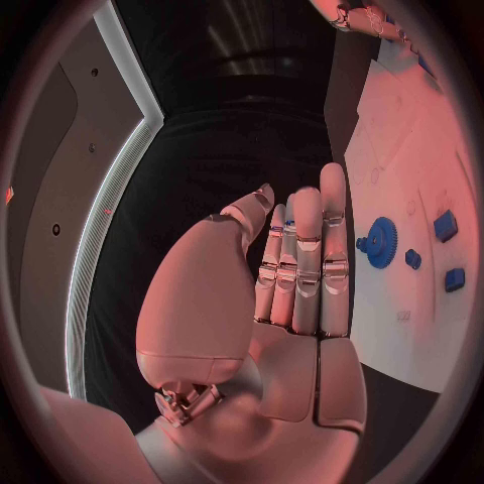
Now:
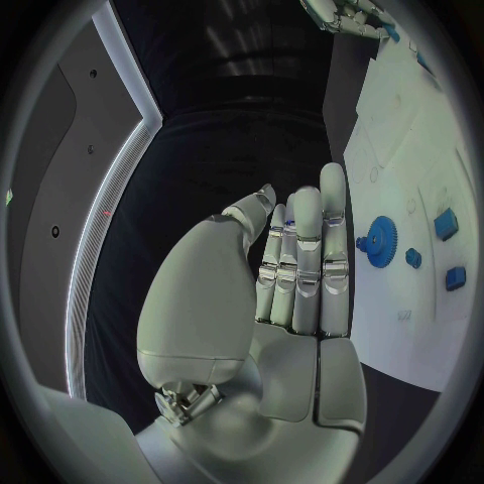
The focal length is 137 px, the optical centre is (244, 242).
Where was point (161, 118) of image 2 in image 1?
[162, 117]
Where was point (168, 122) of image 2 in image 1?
[170, 121]
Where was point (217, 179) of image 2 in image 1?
[218, 179]
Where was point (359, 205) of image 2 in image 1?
[359, 205]
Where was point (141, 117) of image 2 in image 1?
[142, 116]
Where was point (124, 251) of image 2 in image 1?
[124, 249]
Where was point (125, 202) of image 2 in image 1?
[126, 200]
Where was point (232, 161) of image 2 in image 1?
[233, 161]
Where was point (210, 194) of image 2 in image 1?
[210, 193]
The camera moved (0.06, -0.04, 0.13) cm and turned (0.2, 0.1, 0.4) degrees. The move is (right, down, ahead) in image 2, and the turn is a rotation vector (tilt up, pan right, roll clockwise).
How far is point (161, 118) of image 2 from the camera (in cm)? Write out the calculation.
Match in image 1: (162, 117)
Lens distortion: too large to triangulate
Depth ~ 121.0 cm
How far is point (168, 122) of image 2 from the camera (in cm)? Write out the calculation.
Match in image 1: (170, 121)
Lens distortion: too large to triangulate
Depth ~ 120.2 cm
